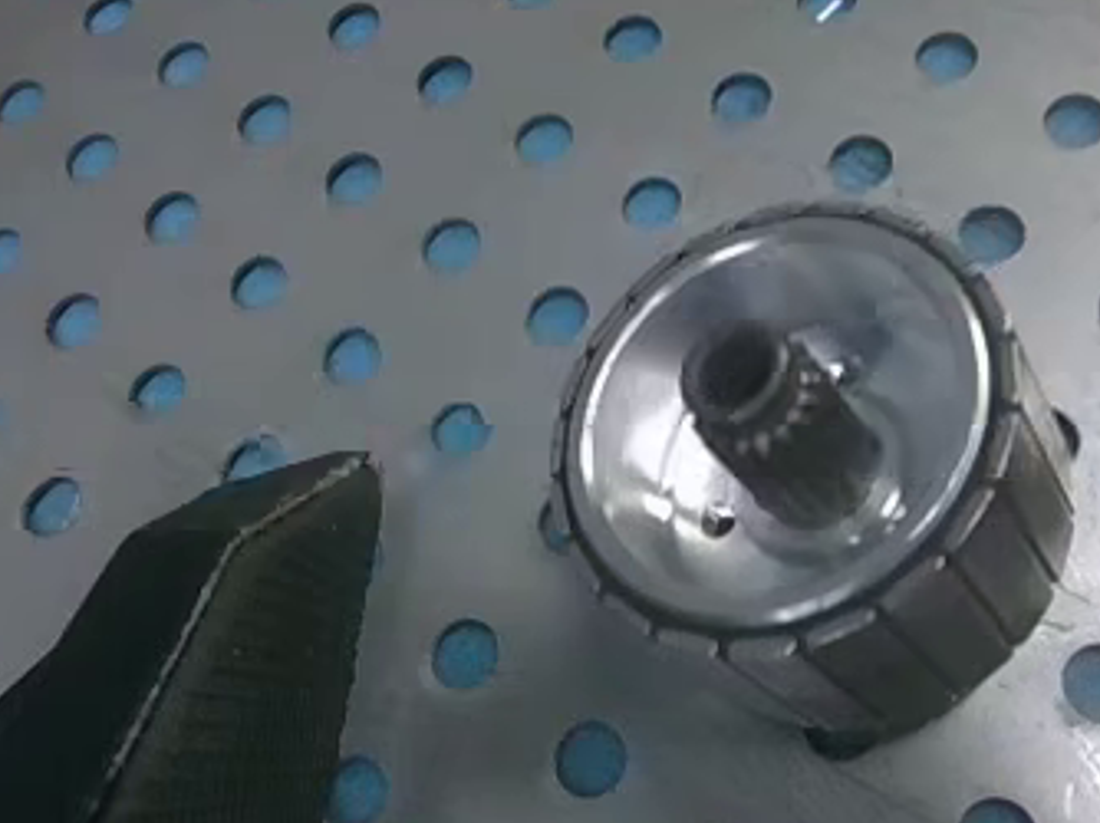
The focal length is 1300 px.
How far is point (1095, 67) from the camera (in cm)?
12.8
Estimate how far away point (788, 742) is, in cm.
10.5
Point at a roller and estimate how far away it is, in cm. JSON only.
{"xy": [815, 469], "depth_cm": 8.4}
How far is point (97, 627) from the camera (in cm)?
7.3
